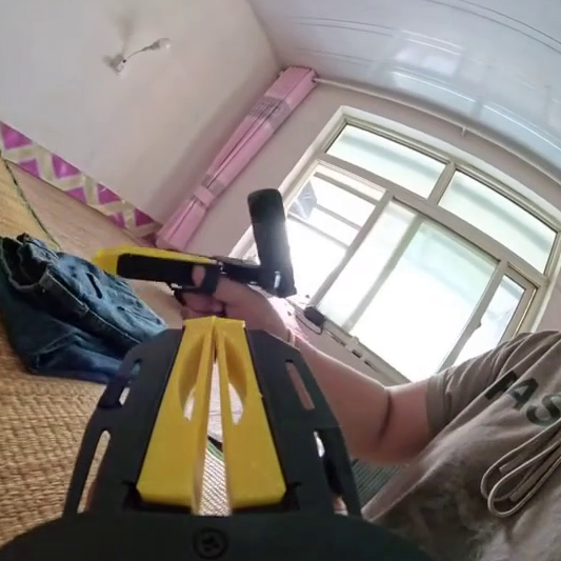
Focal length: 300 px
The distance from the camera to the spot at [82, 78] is 4.5 ft.
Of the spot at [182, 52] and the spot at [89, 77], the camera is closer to the spot at [89, 77].
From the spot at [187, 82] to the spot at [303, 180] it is 4.1 ft.
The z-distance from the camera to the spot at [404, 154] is 7.6 ft.
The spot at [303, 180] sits 8.1 ft from the camera.
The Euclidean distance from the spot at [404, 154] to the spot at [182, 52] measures 6.3 ft.
